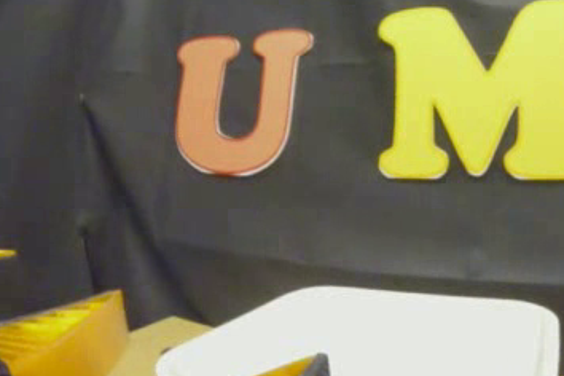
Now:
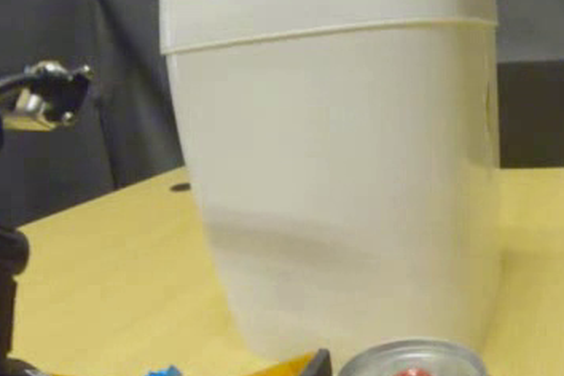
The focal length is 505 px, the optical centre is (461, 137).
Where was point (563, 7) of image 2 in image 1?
out of view
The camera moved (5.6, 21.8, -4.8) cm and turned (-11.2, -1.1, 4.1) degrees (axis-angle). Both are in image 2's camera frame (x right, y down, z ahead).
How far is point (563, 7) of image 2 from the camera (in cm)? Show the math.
Match in image 1: out of view, so can't triangulate
Estimated depth ≈ 74.6 cm
